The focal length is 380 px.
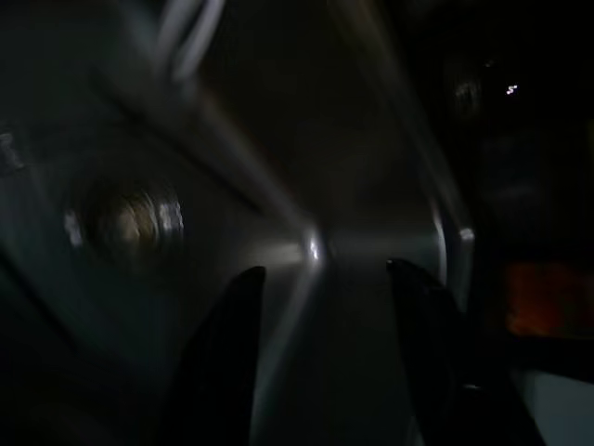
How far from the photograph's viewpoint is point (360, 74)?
1.130 feet

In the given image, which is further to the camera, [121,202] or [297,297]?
[297,297]

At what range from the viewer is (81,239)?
29.8 cm

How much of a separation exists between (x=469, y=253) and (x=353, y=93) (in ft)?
0.735

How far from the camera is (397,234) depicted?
0.425 meters

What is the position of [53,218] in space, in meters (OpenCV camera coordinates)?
(-0.182, 0.001, 0.281)

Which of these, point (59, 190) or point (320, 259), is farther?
point (320, 259)

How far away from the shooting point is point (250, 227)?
1.401 ft

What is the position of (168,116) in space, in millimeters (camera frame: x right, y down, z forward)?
(-118, -93, 349)

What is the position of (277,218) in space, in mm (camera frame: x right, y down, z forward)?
(-23, 2, 445)

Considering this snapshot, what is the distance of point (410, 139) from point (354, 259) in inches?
5.91

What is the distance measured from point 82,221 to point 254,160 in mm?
174

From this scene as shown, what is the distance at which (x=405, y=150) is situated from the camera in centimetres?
38.6

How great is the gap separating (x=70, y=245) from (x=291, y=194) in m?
0.224

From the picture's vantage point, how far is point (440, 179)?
404mm

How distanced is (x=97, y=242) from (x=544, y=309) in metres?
0.455

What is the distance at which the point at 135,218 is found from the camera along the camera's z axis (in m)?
0.346

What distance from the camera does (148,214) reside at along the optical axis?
0.357 meters

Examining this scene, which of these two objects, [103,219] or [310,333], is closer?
[103,219]

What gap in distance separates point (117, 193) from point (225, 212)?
0.371 ft

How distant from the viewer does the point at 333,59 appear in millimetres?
340
